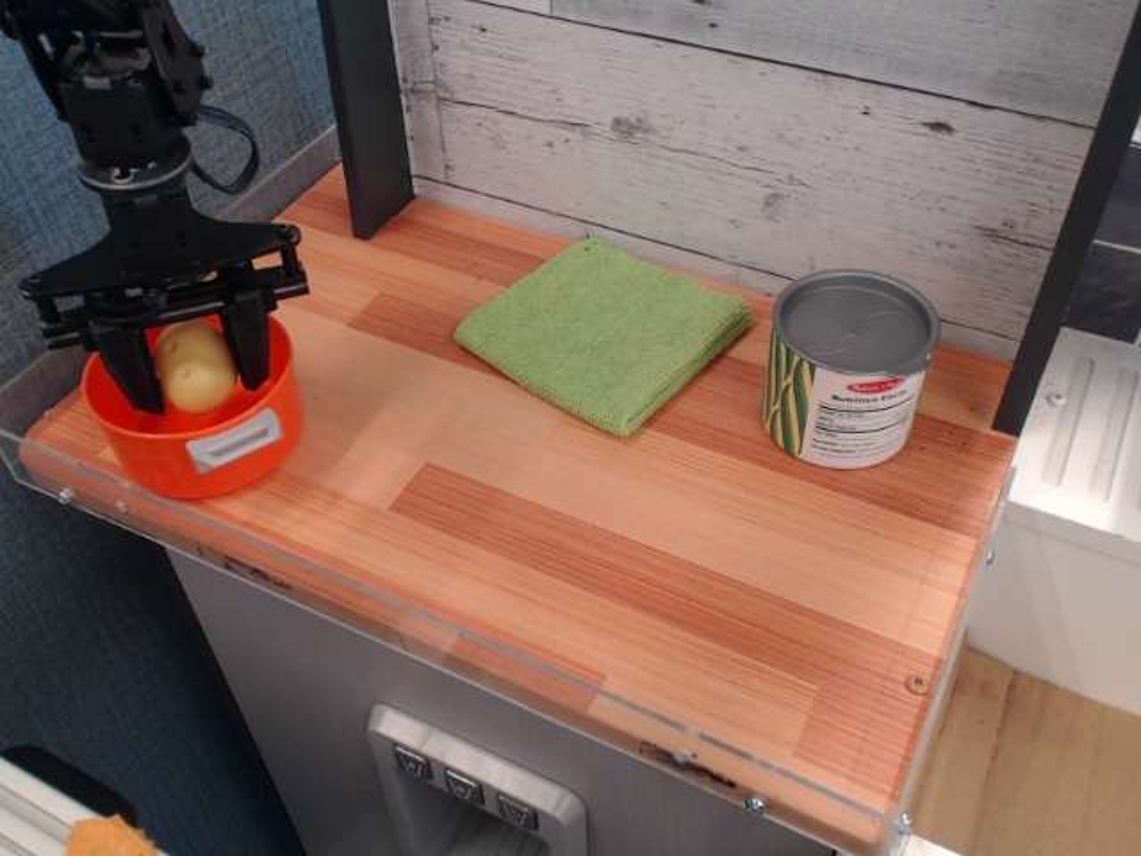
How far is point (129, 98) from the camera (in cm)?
35.5
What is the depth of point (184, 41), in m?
0.368
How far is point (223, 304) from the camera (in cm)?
43.3
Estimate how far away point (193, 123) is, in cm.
37.9
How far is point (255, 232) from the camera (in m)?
0.428
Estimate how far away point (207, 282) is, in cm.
43.4
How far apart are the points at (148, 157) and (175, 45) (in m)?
0.038
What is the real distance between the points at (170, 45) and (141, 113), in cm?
2.5
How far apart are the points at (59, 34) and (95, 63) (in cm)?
2.0
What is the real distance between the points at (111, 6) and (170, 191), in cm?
8.0
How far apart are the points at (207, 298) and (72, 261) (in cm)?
5.0
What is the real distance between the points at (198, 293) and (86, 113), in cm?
8.7
